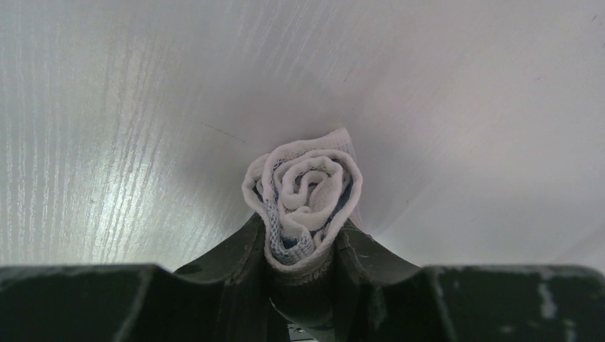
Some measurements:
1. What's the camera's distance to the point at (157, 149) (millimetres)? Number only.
121
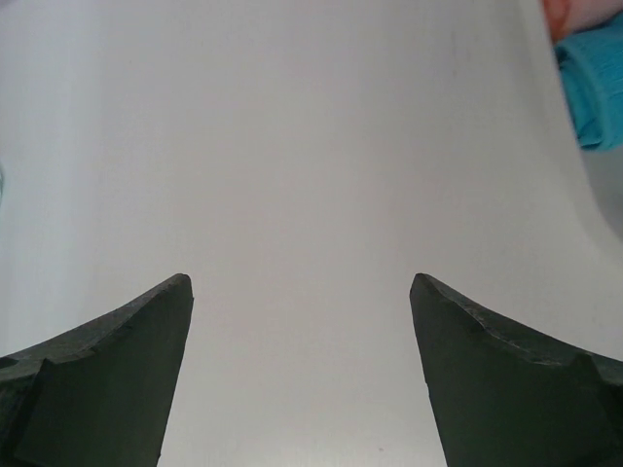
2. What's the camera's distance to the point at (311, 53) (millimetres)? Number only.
367
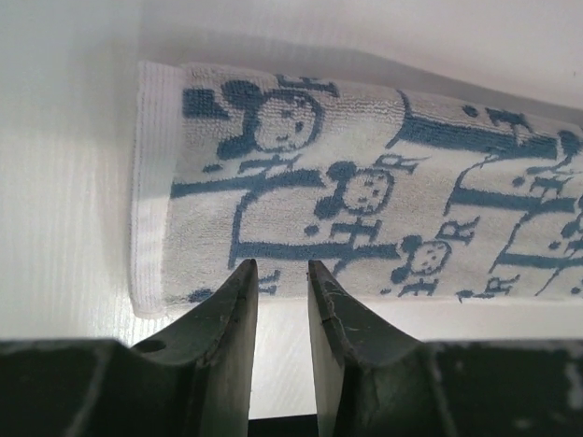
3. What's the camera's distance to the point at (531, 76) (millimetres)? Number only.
186
